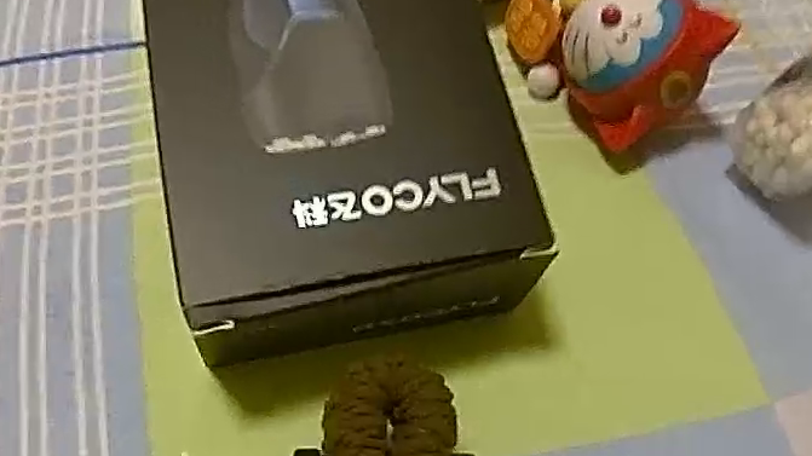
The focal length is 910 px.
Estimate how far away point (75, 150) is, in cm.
25.7
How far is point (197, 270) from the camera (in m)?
0.18
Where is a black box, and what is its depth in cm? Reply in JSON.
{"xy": [350, 184], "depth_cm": 18.5}
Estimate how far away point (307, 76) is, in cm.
19.1
